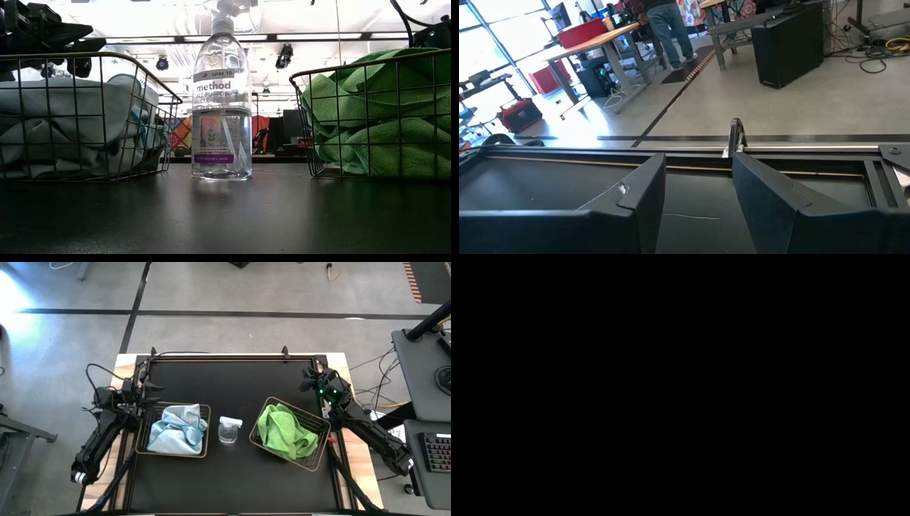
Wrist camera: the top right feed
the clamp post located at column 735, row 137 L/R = right
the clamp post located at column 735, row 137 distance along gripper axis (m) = 0.18
